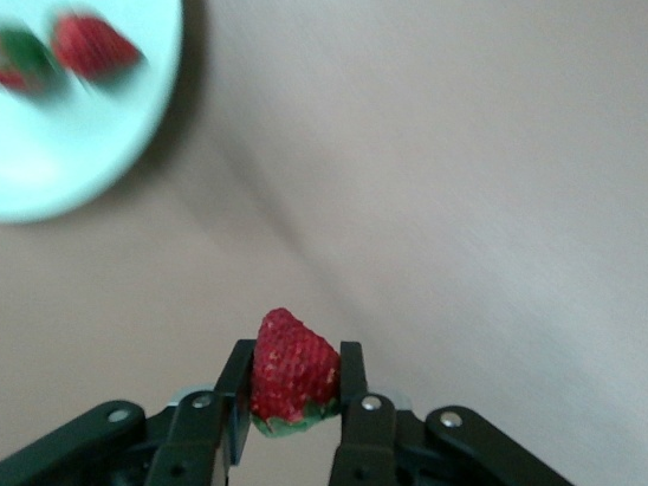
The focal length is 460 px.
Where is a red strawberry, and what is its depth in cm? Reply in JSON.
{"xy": [297, 367], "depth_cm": 13.5}
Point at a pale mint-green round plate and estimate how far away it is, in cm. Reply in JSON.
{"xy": [24, 159], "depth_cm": 24.0}
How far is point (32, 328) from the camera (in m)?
0.265
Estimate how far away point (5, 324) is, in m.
0.266
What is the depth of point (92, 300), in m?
0.259
